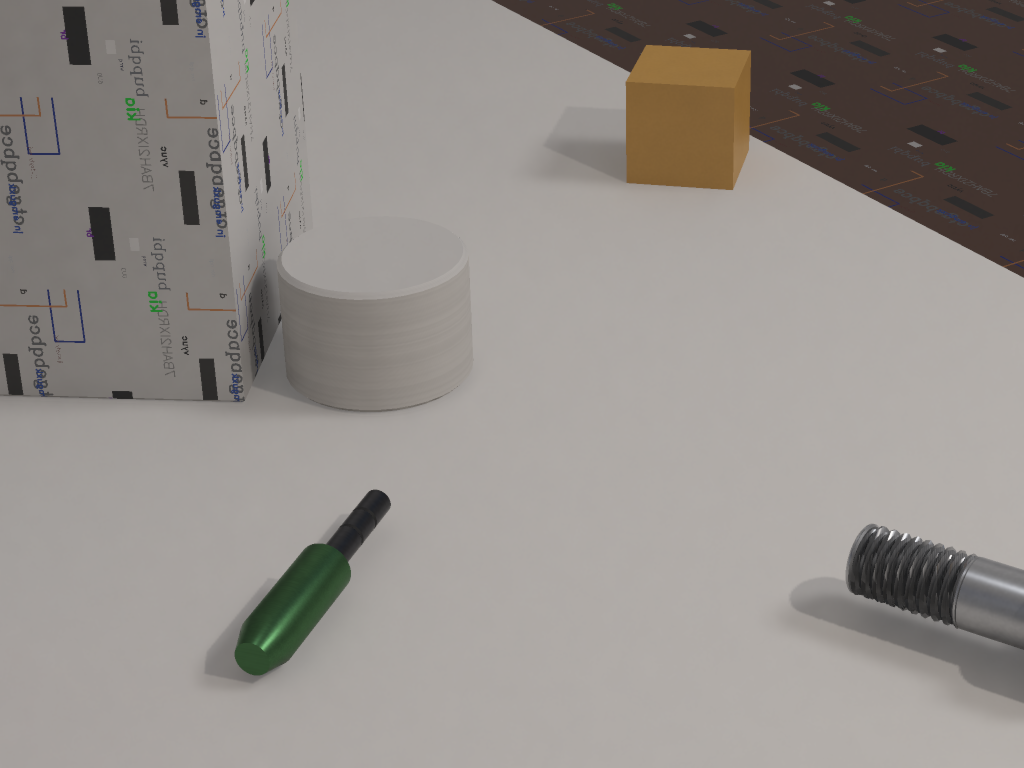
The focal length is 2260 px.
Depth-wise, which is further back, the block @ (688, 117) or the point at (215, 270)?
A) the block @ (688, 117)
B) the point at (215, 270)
A
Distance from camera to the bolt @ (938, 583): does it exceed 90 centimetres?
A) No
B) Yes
A
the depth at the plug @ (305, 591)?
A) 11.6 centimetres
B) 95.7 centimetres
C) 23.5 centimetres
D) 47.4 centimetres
D
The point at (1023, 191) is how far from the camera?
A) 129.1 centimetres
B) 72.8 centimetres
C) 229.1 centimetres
C
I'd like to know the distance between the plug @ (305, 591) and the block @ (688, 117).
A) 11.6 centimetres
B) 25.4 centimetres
B
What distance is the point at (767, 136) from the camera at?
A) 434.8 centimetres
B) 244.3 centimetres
B
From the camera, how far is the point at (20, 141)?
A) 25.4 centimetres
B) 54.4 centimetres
B
